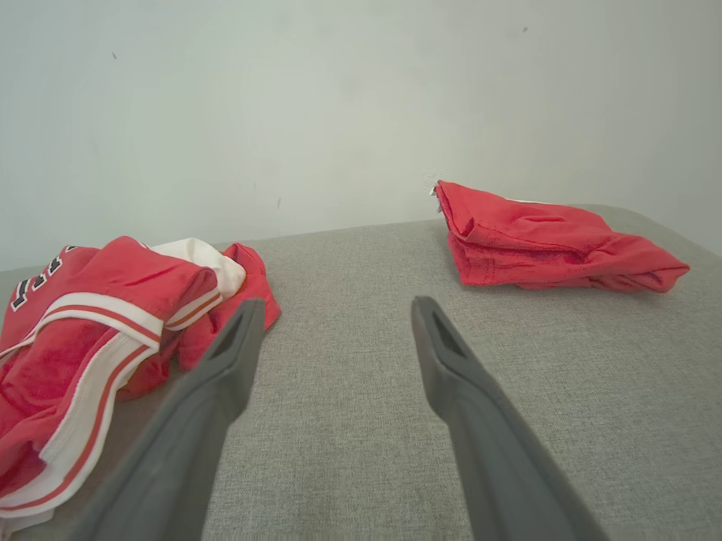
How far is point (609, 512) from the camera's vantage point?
154 millimetres

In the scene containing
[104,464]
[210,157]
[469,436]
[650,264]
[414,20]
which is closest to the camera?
[469,436]

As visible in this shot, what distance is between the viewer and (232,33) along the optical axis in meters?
0.519

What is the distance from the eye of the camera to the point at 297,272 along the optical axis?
358 mm

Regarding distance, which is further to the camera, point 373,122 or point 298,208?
point 298,208

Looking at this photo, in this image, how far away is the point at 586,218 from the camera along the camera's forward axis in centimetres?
35.8

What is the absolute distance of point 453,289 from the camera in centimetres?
30.4

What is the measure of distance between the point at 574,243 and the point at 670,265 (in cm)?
6.4

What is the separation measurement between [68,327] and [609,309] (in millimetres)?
352

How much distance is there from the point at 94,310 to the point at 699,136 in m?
0.809

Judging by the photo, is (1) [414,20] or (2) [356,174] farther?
(2) [356,174]

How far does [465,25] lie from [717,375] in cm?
50.6

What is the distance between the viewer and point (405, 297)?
0.301m

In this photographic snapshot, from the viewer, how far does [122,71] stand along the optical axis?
0.536 meters

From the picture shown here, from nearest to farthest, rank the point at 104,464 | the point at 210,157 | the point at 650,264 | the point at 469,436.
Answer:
1. the point at 469,436
2. the point at 104,464
3. the point at 650,264
4. the point at 210,157

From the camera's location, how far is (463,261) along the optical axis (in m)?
0.298

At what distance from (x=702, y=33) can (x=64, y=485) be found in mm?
830

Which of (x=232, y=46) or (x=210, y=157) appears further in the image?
(x=210, y=157)

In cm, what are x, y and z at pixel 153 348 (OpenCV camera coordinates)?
(-11.9, 4.5, 20.5)

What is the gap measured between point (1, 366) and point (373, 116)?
1.706 ft

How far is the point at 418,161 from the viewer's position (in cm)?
59.7

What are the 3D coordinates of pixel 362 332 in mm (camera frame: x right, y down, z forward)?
(1, 45, 266)

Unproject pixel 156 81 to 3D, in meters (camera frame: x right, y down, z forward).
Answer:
(-0.297, -0.276, 0.542)
